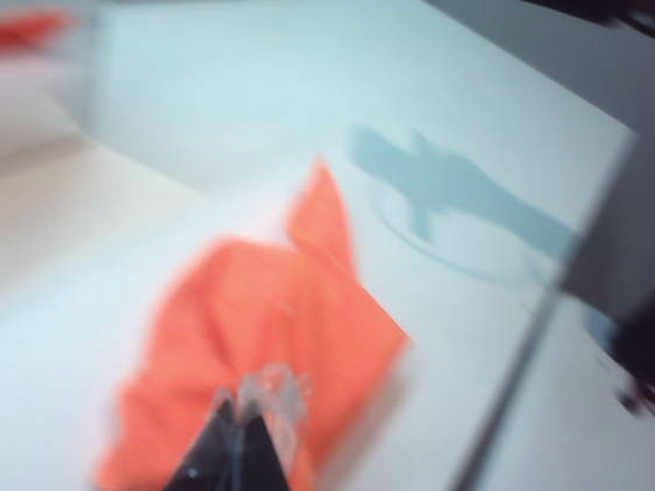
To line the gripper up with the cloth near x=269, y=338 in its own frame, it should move 0.1 inches to the left and 4.4 inches down.
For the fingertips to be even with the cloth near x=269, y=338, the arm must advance 5.7 inches.
